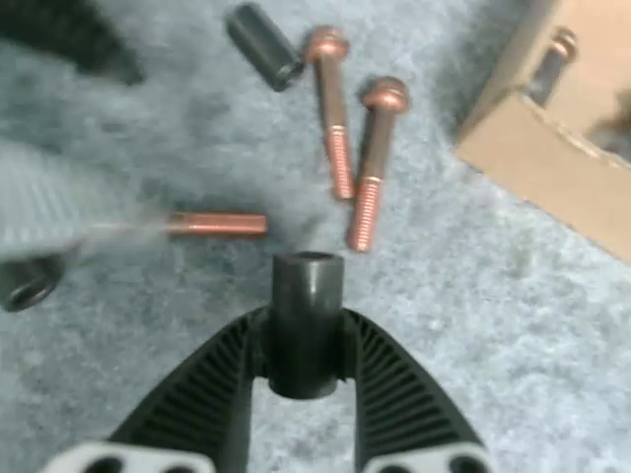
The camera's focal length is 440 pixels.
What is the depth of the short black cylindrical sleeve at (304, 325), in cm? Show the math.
Physical size ≈ 1.9 cm
Endpoints: (268, 325), (342, 325)
Apparent size = 342 - 268 = 74 px
Depth = focal length * physical size / apparent size = 440 * 1.9 / 74 = 11.3 cm
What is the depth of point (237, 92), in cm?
18.3
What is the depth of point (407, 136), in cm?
19.2
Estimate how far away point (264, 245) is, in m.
0.168
